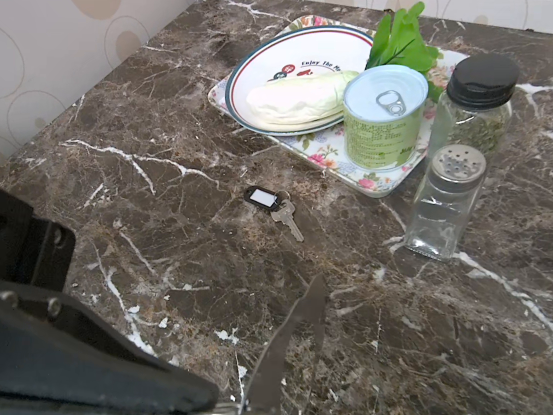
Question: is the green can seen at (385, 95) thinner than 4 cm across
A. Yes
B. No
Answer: B.

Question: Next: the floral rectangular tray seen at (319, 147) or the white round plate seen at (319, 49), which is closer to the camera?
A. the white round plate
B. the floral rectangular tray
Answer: B.

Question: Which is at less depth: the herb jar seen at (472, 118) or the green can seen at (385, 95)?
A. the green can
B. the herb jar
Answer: B.

